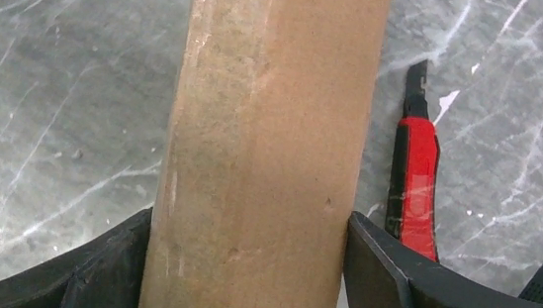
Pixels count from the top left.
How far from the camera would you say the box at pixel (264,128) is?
About 11.8 centimetres.
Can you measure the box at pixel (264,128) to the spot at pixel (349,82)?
The distance is about 3.1 centimetres.
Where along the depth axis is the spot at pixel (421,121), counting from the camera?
I'd estimate 32.7 centimetres.
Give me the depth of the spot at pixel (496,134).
Looks like 35.4 centimetres.
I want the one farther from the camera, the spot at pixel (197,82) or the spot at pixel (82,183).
Looks like the spot at pixel (82,183).
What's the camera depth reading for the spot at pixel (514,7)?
Somewhere near 36.0 centimetres.
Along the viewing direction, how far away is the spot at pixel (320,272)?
About 12.6 centimetres.
